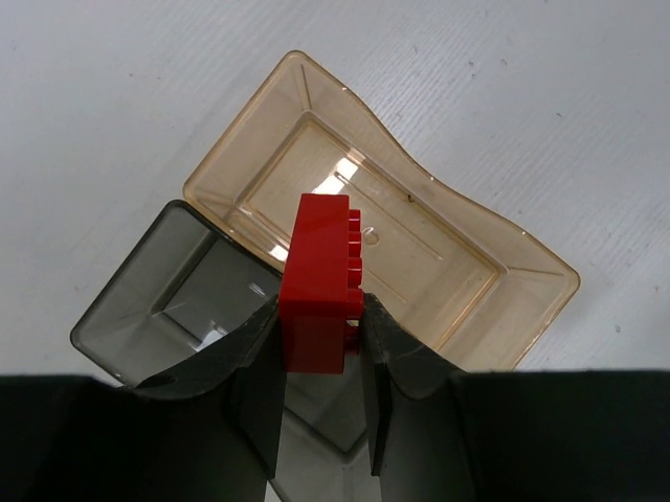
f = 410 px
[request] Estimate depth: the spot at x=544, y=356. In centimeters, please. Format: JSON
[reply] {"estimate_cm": 24.0}
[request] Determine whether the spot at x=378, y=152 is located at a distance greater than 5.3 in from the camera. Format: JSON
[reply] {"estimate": true}
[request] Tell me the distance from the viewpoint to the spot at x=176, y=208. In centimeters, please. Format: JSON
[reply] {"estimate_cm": 17.1}
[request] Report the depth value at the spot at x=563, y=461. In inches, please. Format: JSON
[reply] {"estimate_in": 1.2}
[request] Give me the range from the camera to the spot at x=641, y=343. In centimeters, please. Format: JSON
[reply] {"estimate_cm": 23.9}
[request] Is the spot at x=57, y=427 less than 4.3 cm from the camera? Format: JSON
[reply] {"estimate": true}
